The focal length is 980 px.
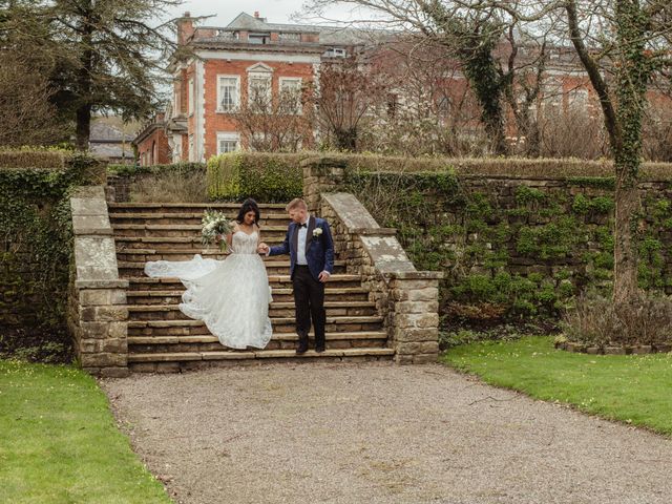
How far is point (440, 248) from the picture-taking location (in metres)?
16.8

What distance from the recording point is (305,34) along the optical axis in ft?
163

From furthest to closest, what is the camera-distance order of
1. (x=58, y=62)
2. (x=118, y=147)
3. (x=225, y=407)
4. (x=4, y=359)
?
1. (x=118, y=147)
2. (x=58, y=62)
3. (x=4, y=359)
4. (x=225, y=407)

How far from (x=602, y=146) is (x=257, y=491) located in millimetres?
18693

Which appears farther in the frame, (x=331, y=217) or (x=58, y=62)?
(x=58, y=62)

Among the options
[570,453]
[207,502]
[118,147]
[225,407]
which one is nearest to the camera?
[207,502]

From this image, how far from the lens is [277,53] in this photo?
4922 centimetres

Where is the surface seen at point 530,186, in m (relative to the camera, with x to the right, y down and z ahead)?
(3.46, -1.17, 17.47)

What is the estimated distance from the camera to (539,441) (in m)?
8.25

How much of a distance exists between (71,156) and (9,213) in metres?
1.33

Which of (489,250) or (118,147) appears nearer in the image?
(489,250)

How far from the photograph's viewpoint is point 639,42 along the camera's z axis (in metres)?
14.0

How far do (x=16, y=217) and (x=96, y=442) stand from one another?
315 inches

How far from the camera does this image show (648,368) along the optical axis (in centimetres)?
1172

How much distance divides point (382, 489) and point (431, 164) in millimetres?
11113

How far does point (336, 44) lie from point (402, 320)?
132 ft

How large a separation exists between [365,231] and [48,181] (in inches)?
196

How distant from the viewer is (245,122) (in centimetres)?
2892

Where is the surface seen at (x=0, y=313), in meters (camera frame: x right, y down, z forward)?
(-5.09, 0.93, 14.92)

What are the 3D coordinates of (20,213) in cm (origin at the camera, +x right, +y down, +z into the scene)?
(-484, -59, 1507)

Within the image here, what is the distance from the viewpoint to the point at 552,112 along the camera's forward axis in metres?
26.9

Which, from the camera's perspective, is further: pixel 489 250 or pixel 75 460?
pixel 489 250

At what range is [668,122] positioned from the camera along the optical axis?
24016mm
